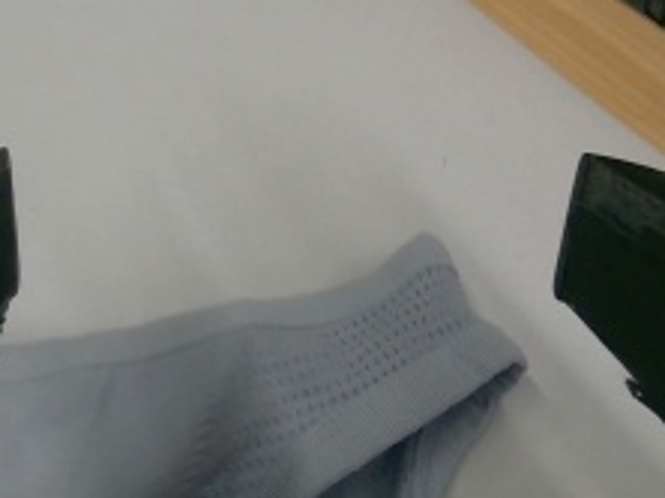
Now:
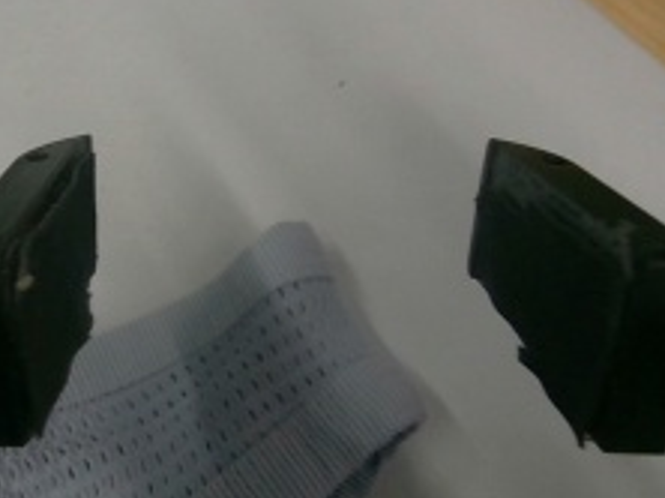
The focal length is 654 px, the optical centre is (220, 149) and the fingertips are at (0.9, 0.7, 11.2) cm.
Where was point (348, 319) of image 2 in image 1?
[465, 298]
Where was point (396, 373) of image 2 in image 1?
[495, 334]
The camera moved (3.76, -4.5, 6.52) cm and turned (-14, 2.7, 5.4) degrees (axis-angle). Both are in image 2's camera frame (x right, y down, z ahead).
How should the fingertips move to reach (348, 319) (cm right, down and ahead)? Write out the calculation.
In image 1: (465, 298)
Lens distortion: small
Corrected for the turn = (465, 298) rotated by (14, -2.7, -5.4) degrees = (431, 114)
Parallax in y = 114 - 319 = -205 px
Pixels from centre = 114 - 149 = -35 px
Depth = (focal length * move down - pixels from centre * move ahead) / parallax = (654 * (-4.5) - (-35) * 6.52) / (-205) = (-2943 - (-228.2)) / (-205) = -2714.8 / (-205) = 13.2 cm
Right of the camera = (x - centre x) * depth / focal length = (348 - 220) * 13.2 / 654 = 2.6 cm
Down from the camera = (y - centre y) * depth / focal length = (319 - 149) * 13.2 / 654 = 3.4 cm
Offset = (right, down, depth) - fingertips = (2.6, 3.4, 13.2) - (0.9, 0.7, 11.2) = (1.7, 2.7, 2.0) cm
Would the fingertips close on that exact spot? no
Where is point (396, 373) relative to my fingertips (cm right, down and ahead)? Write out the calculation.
In image 1: (495, 334)
Lens distortion: small
Corrected for the turn = (495, 334) rotated by (14, -2.7, -5.4) degrees = (459, 144)
Parallax in y = 144 - 373 = -229 px
Pixels from centre = 144 - 149 = -5 px
Depth = (focal length * move down - pixels from centre * move ahead) / parallax = (654 * (-4.5) - (-5) * 6.52) / (-229) = (-2943 - (-32.6)) / (-229) = -2910.4 / (-229) = 12.7 cm
Right of the camera = (x - centre x) * depth / focal length = (396 - 220) * 12.7 / 654 = 3.4 cm
Down from the camera = (y - centre y) * depth / focal length = (373 - 149) * 12.7 / 654 = 4.3 cm
Offset = (right, down, depth) - fingertips = (3.4, 4.3, 12.7) - (0.9, 0.7, 11.2) = (2.5, 3.6, 1.5) cm
Would the fingertips close on that exact spot? no
